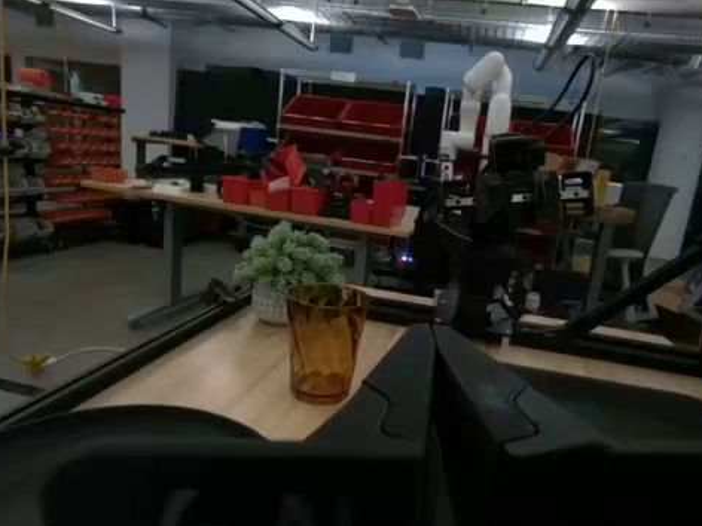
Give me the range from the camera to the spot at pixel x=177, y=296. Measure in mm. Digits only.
3100

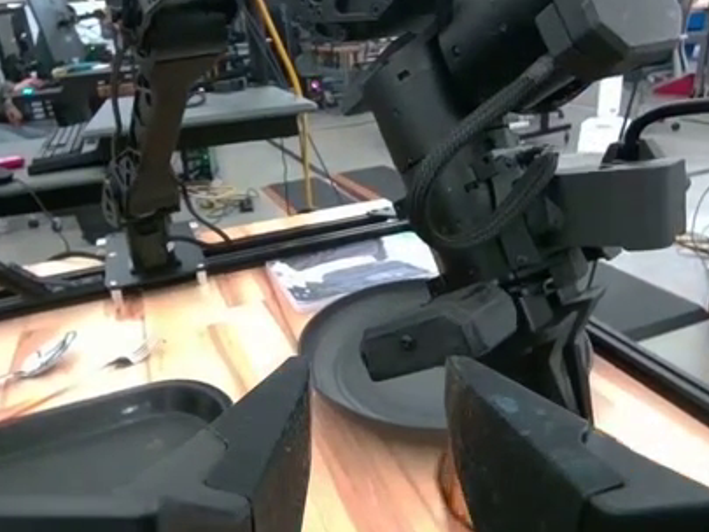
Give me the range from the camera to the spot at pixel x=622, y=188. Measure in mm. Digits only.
244

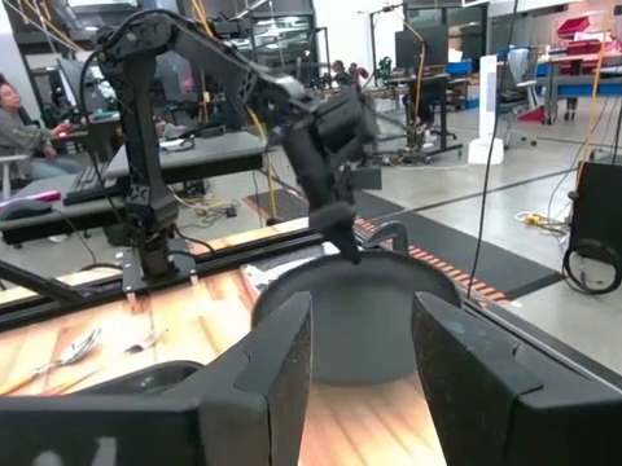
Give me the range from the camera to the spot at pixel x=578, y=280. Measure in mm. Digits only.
2161

